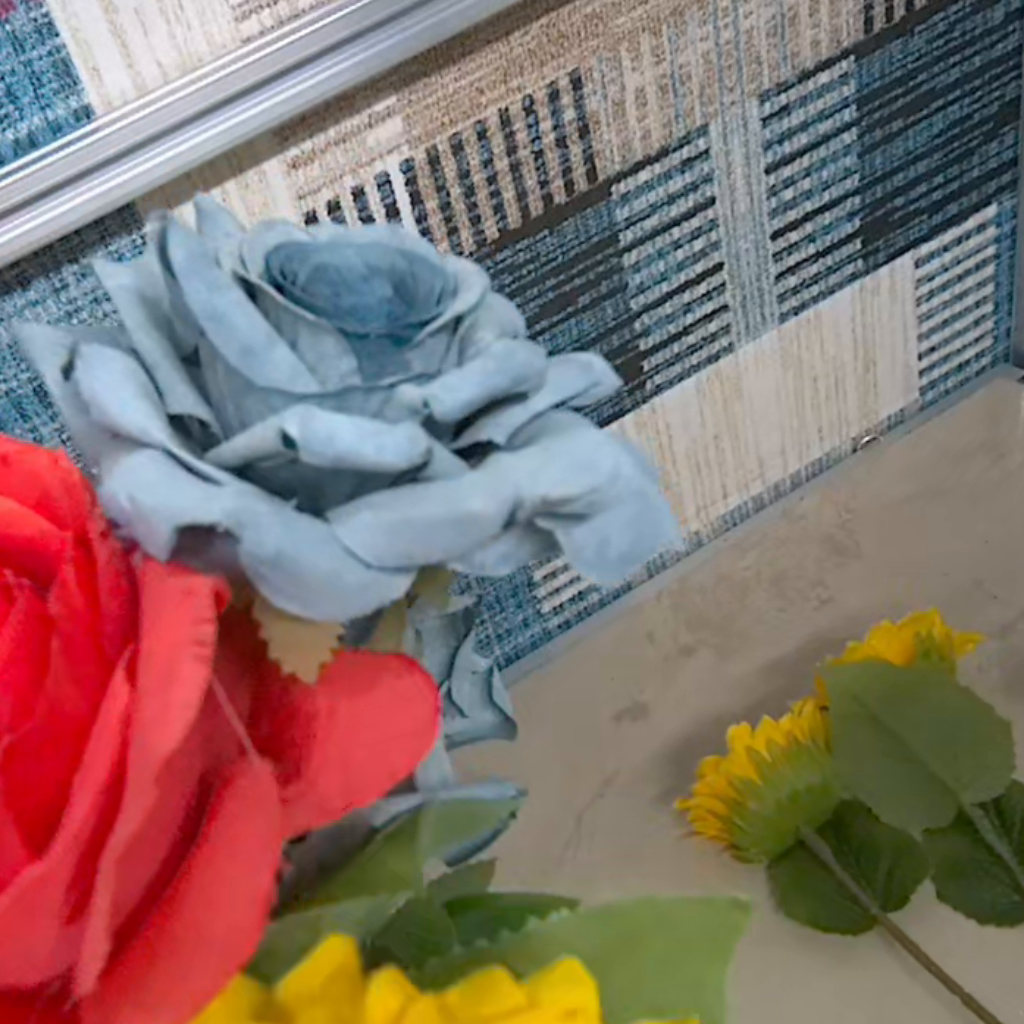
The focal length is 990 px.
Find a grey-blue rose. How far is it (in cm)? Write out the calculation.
Position in the image: (318, 409)
Opposite edges: (72, 438), (605, 362)
Span in the image = √((605 - 72)² + (438 - 362)²) = 538 px
Physical span ≈ 6.9 cm
Depth = focal length × physical span / span in the image = 990 × 6.9 / 538 = 12.7 cm
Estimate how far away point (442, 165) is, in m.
0.53
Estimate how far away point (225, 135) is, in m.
0.45
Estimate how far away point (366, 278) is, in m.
0.13
